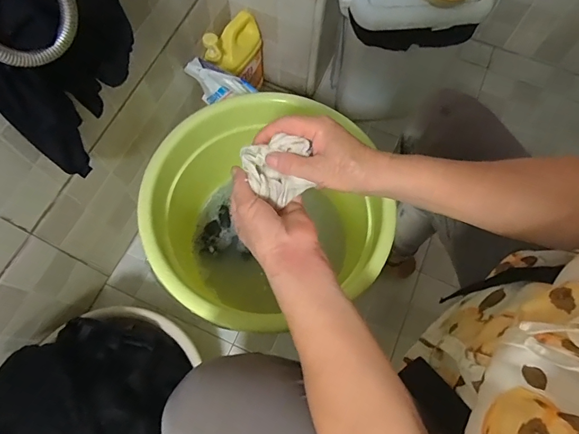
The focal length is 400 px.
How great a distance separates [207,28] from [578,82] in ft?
3.19

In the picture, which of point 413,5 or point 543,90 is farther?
point 543,90

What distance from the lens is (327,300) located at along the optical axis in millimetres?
351

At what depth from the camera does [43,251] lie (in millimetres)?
621

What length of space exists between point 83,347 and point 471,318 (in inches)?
21.49

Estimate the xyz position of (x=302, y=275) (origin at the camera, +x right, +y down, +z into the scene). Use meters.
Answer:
(0.012, 0.053, 0.363)

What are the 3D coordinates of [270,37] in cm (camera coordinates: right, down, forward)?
(-4.3, -40.0, 89.9)

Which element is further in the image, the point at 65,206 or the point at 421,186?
the point at 65,206

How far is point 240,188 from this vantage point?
40.7 cm

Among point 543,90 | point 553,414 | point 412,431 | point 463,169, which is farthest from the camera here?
point 543,90

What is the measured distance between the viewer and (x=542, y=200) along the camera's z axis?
1.158 ft

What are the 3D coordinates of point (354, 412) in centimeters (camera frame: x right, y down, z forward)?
(5.0, 14.8, 30.5)

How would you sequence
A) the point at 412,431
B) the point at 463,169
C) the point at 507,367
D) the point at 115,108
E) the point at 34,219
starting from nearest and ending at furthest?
the point at 507,367 → the point at 412,431 → the point at 463,169 → the point at 34,219 → the point at 115,108

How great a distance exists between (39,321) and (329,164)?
0.62m

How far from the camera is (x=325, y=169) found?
0.39m

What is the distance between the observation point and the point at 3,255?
1.792ft

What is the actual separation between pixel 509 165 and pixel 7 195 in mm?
580

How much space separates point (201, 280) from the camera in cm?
72.7

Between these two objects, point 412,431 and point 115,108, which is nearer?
point 412,431

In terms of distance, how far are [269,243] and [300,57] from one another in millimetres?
668

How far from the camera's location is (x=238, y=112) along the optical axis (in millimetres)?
631

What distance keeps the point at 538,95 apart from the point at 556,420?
112.7cm

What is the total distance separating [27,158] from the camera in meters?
0.52
